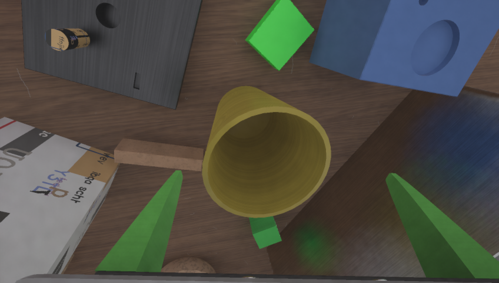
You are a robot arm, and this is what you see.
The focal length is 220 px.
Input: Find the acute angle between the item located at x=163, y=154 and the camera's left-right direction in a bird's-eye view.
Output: 14 degrees
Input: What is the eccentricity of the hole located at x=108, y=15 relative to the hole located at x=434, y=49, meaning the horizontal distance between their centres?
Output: 7.9 inches
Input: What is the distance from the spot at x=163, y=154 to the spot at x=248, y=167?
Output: 3.0 inches
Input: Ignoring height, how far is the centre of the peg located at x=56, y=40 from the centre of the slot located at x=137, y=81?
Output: 1.7 inches
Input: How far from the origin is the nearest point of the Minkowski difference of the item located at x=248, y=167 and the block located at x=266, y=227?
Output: 3.9 inches
